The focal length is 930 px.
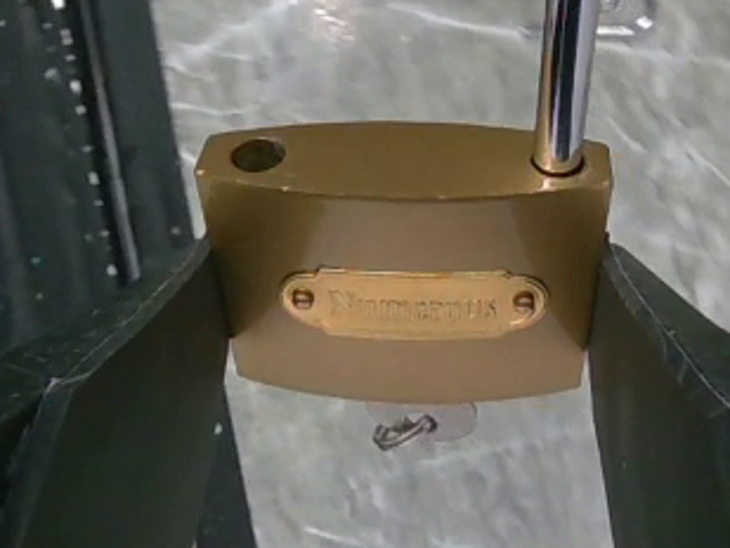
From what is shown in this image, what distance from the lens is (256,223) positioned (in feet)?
0.427

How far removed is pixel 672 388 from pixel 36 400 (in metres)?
0.060

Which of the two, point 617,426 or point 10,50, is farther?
point 10,50

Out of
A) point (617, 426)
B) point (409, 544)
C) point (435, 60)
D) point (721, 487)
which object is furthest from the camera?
point (409, 544)

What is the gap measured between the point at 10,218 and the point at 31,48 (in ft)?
0.252

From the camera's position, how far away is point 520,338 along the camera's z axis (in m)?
0.141

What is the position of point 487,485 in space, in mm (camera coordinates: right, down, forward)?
(52, 87, 398)

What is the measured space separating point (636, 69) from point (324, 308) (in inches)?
10.24

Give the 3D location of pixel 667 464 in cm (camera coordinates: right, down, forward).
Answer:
(2.9, 1.8, 8.9)

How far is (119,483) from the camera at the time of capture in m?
0.099

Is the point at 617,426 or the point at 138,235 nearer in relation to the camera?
the point at 617,426

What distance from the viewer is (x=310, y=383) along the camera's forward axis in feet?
0.504

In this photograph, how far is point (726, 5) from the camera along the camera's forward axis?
345 mm

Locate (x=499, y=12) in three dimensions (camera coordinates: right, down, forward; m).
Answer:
(0.055, -0.106, 0.366)

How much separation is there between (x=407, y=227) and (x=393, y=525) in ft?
1.002

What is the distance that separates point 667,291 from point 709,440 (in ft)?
0.143

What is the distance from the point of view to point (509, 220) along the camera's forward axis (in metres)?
0.124

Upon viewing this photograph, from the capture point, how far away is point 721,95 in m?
0.351

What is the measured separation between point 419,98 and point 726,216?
0.434 feet

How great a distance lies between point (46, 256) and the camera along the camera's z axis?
16.84 inches

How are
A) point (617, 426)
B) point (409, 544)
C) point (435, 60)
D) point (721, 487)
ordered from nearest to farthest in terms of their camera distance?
1. point (721, 487)
2. point (617, 426)
3. point (435, 60)
4. point (409, 544)

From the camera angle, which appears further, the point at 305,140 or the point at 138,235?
the point at 138,235

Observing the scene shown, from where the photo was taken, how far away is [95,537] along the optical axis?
9.4 cm
